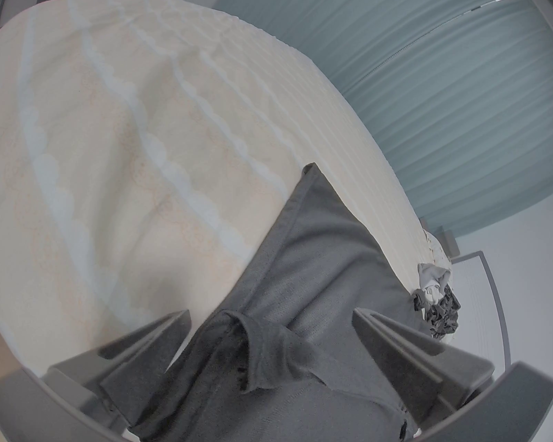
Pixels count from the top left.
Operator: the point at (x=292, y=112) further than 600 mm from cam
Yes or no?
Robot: No
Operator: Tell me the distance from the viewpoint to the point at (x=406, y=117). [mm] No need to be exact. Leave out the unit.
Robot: 1131
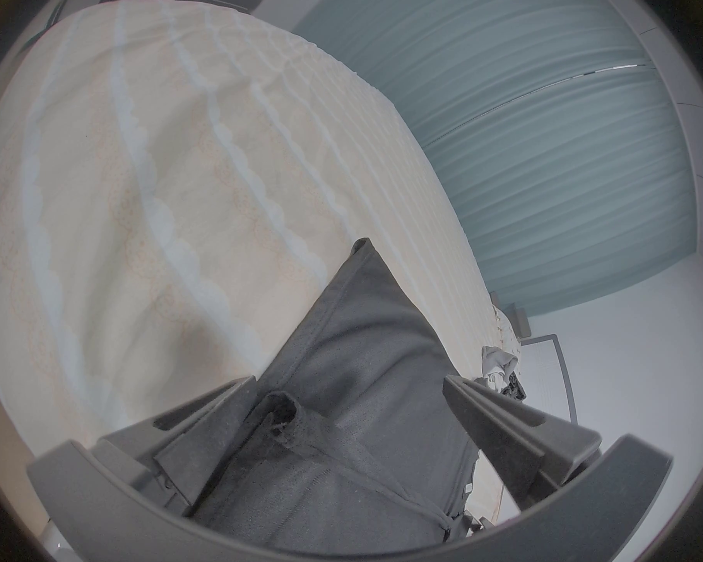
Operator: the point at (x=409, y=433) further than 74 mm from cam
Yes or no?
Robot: Yes
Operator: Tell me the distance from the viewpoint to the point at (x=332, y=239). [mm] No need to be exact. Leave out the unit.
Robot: 191
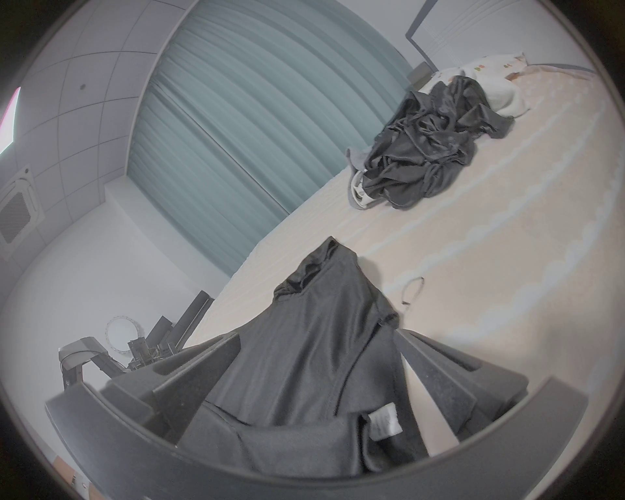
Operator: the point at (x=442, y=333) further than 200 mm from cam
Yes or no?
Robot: No
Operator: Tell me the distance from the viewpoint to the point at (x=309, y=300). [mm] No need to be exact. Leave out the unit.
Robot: 242
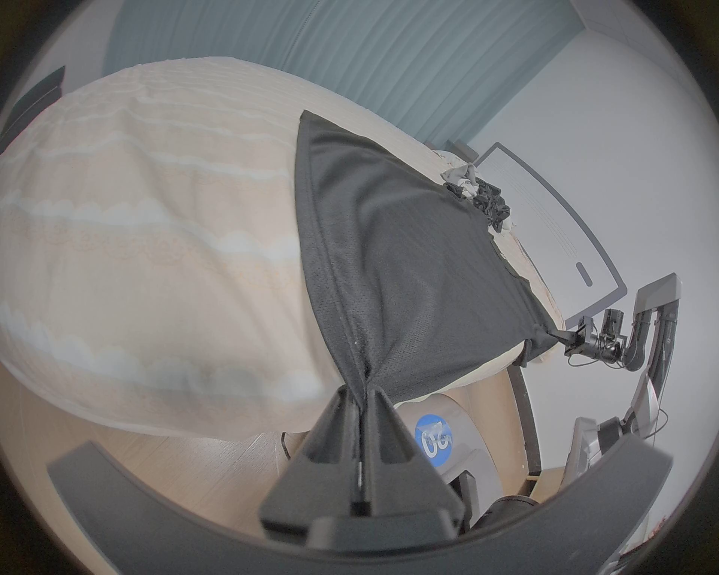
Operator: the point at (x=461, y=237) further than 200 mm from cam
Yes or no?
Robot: Yes
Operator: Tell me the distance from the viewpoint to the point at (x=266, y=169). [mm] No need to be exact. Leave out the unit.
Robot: 144
